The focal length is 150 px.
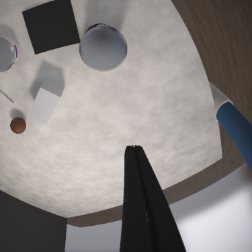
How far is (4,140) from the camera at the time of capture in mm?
416

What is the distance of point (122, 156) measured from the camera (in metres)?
0.549

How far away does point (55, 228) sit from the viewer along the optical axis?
879 mm

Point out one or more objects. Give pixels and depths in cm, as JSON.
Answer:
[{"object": "ball", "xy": [18, 125], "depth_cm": 34.1}, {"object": "tile", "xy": [52, 25], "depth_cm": 23.8}, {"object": "can", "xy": [103, 48], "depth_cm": 20.3}]

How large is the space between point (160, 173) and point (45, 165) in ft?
1.643

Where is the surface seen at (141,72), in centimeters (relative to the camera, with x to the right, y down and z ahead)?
(4.1, -12.8, 35.3)

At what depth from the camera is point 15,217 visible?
0.665 metres

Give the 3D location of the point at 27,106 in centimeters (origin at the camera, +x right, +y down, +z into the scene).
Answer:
(-26.8, -5.3, 35.3)

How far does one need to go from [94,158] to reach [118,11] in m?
0.462

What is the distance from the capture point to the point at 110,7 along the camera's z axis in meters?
0.244

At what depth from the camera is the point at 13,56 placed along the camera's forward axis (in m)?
0.235

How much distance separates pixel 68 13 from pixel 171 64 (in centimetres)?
26.4

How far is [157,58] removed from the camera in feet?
1.104

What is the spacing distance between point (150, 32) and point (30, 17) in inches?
10.32

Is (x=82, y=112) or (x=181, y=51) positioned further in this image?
(x=82, y=112)

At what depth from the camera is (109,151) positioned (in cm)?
52.1
